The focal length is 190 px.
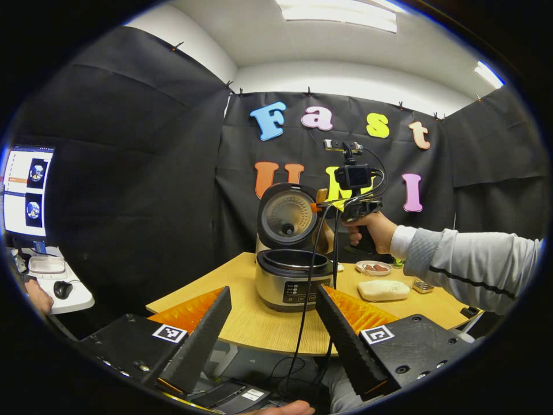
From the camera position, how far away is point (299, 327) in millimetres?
379

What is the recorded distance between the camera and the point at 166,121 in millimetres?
779

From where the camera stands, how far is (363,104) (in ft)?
3.737

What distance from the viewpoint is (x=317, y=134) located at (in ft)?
3.961

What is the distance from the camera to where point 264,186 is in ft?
4.019

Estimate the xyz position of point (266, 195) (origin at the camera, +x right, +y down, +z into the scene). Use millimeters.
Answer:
(-33, -46, 625)

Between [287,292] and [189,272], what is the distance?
878mm

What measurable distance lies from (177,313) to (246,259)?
92.5cm

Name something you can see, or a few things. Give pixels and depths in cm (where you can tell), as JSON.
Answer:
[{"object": "desk", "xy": [253, 328], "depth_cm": 36.1}, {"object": "grey sleeve", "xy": [466, 268]}]

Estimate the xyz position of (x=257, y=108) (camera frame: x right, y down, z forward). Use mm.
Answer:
(-151, -881, 1245)

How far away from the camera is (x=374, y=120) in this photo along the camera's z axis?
1.131 meters

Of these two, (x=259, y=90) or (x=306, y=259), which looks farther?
(x=259, y=90)

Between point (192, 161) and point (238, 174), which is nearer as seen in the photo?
point (192, 161)

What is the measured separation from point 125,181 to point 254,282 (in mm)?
791

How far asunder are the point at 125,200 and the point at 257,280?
736 mm

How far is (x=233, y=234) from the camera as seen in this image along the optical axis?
1229mm

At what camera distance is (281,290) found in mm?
439

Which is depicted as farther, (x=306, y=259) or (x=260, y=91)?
(x=260, y=91)
